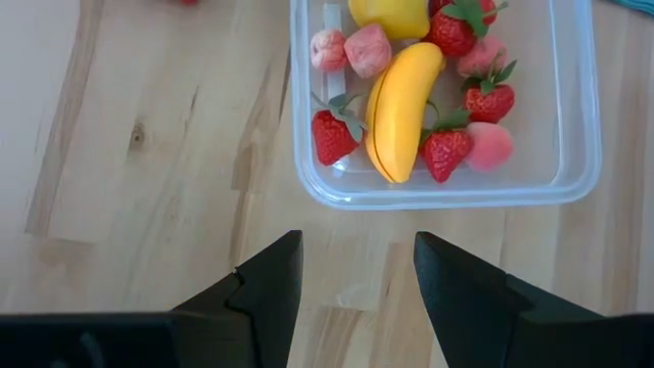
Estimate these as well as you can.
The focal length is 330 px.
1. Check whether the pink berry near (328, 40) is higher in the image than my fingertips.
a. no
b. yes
b
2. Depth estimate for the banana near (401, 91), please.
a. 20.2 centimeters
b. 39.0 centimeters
a
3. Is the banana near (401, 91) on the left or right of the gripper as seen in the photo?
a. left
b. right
b
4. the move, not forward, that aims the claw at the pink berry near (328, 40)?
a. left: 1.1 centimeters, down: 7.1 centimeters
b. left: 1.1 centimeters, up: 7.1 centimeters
b
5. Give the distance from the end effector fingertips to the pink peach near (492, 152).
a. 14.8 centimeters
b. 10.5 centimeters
a
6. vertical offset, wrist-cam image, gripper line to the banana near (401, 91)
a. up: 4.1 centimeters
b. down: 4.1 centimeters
a
